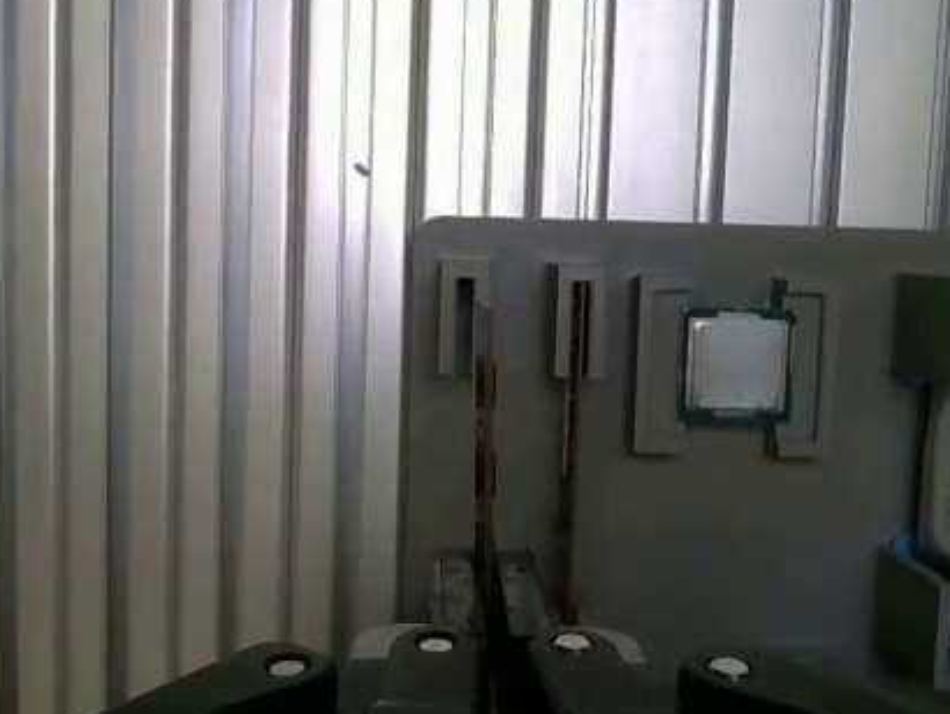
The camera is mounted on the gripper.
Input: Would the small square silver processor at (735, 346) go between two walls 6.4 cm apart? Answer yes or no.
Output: yes
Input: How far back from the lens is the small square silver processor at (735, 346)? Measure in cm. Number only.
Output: 29.3
